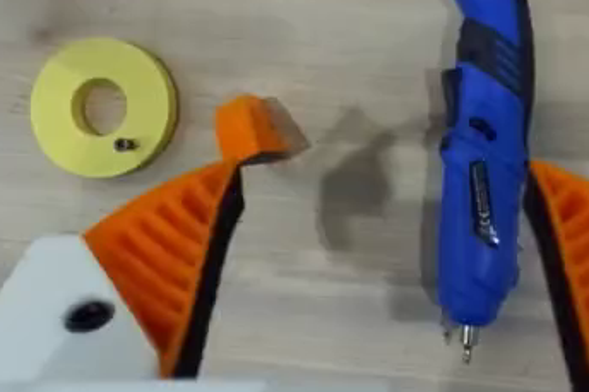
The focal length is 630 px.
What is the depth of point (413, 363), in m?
0.402
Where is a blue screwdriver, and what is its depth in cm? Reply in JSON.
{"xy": [490, 77], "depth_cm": 36.4}
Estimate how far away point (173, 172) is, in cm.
40.9
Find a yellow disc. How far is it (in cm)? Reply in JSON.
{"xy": [95, 60], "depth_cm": 39.5}
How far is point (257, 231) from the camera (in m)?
0.406
